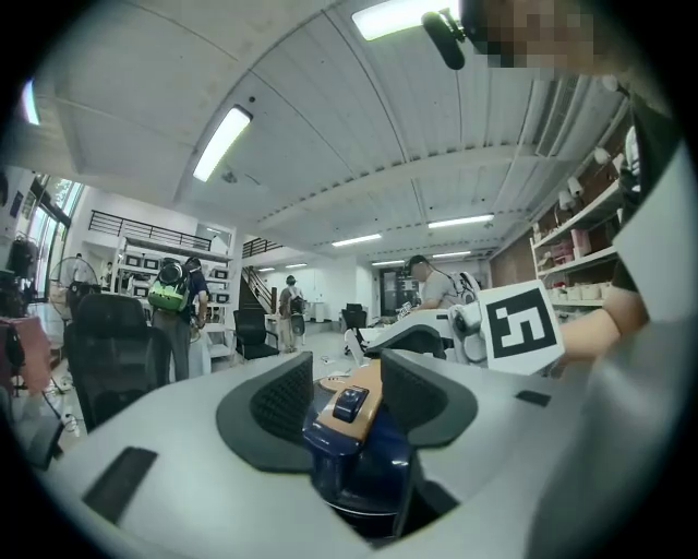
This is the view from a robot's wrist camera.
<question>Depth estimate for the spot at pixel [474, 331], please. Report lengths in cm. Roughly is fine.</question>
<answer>About 13 cm.</answer>
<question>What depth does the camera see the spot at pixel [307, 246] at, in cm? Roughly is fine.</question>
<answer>About 458 cm.</answer>
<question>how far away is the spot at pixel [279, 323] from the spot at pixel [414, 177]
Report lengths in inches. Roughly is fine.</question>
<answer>About 138 in.</answer>
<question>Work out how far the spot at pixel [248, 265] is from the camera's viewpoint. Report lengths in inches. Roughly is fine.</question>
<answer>About 211 in.</answer>
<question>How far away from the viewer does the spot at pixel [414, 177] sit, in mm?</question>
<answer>About 1854 mm.</answer>
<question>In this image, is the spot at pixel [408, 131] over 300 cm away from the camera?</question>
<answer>No.</answer>
